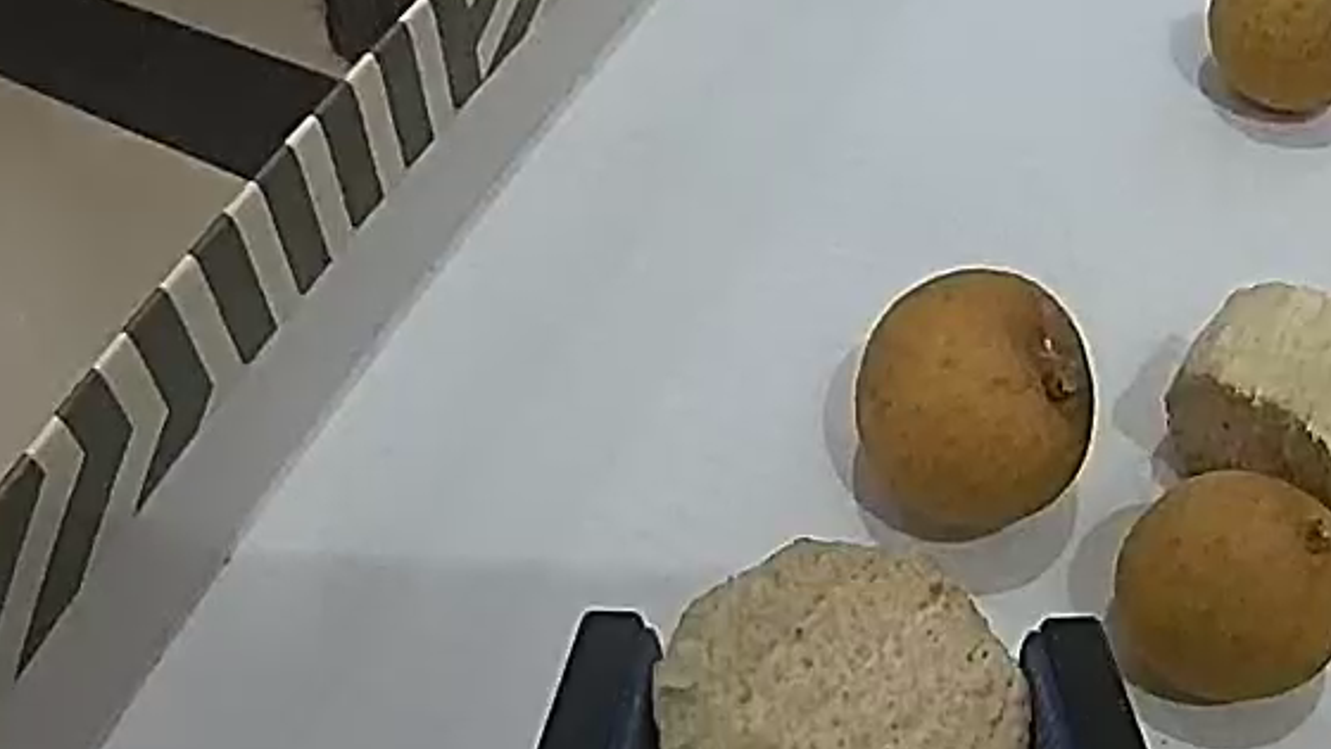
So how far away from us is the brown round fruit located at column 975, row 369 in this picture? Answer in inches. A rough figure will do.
around 6 in
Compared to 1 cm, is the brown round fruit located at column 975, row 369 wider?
yes
